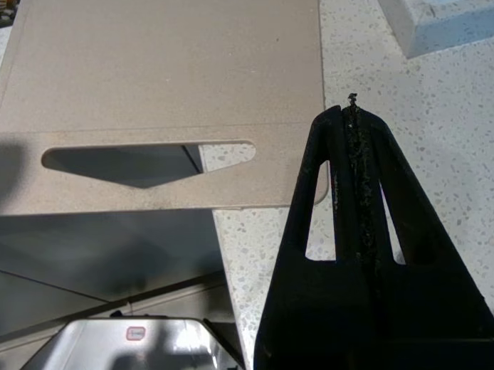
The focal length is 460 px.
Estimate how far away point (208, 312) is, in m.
1.137
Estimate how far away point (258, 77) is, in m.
0.364
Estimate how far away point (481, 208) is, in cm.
32.0
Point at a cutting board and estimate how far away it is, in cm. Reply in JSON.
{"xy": [164, 50], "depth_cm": 37.6}
